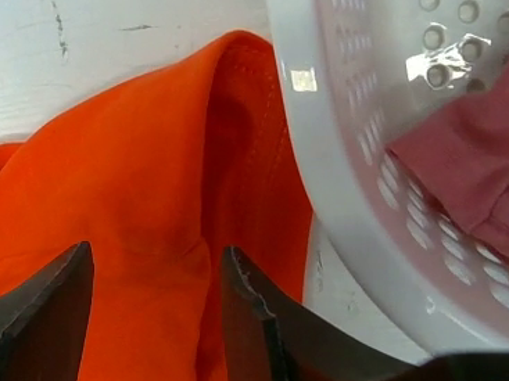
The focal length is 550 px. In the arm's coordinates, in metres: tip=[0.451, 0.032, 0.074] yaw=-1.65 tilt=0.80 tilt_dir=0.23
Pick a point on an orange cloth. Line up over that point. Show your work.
Orange cloth: pixel (169, 169)
Spot straight below the gripper: (192, 235)
Error right in the picture ~ -0.007 m
Error up in the picture ~ 0.023 m
Picture right, in the arm's axes = (cos(yaw), sin(yaw)) = (cos(-1.65), sin(-1.65)) = (-0.079, -0.997)
Picture up, in the arm's axes = (-sin(yaw), cos(yaw)) = (0.997, -0.079)
Move = error right * picture right + error up * picture up = -0.007 * (-0.079, -0.997) + 0.023 * (0.997, -0.079) = (0.023, 0.005) m
Goal = tip + move = (0.451, 0.032) + (0.023, 0.005) = (0.474, 0.037) m
Length of the move = sqrt(0.023**2 + 0.005**2) = 0.024 m
Lined up before moving (within 0.02 m)? 0.024 >= 0.02, so no
